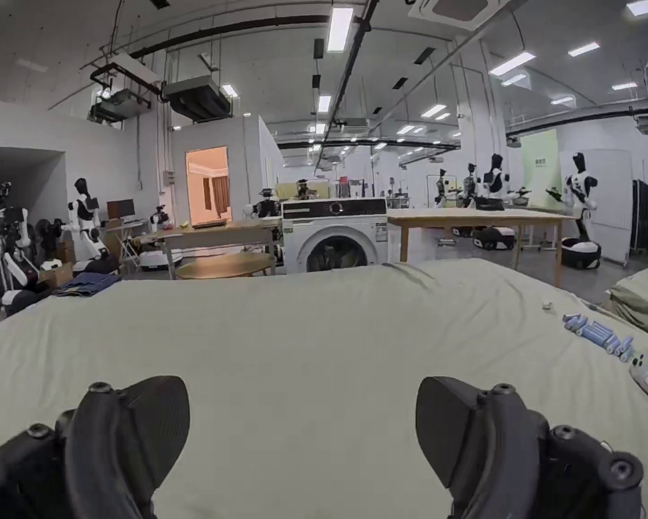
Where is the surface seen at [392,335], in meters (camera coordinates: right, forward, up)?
(0.142, 0.507, -0.154)

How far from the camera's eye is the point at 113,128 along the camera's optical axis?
13.059 feet

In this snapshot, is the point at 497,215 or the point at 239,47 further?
the point at 239,47

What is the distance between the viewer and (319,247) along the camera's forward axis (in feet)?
4.714

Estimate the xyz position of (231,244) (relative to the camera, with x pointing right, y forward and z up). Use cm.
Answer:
(-57.2, 153.7, 9.3)

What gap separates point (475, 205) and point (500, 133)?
17.327 ft

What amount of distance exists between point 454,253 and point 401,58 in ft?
21.044

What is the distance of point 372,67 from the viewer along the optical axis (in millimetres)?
6786

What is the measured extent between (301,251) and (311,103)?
814.8cm

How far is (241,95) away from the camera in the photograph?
24.331 ft

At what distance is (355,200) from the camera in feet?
4.531

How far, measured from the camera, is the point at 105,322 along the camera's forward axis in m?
0.538

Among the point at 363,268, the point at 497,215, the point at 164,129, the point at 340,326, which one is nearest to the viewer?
the point at 340,326

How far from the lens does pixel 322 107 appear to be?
658.4cm

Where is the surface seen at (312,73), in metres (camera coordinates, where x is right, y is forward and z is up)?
(-0.239, 6.979, 5.992)

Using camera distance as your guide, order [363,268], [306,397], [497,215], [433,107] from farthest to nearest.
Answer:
[433,107] → [497,215] → [363,268] → [306,397]

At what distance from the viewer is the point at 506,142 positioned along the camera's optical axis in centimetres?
518.3

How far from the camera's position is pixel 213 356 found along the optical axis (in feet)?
1.463

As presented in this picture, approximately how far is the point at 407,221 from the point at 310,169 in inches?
280.31

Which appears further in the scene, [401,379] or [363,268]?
[363,268]

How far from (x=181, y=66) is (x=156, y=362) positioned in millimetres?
7608

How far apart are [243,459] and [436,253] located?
4.138 m

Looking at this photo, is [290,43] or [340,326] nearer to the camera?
[340,326]
